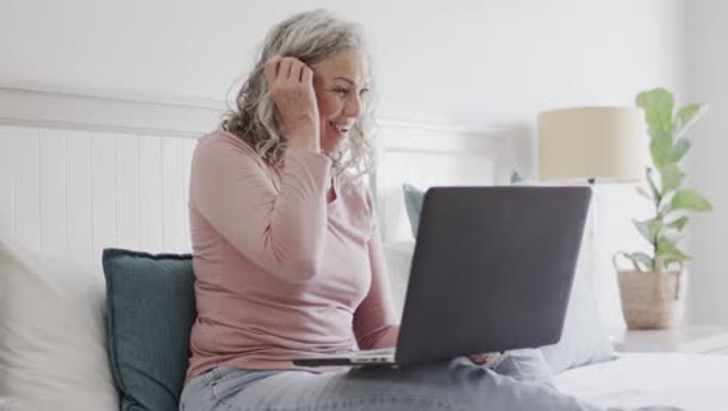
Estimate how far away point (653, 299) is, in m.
3.63
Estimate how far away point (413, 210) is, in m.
2.69
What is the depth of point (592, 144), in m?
3.31
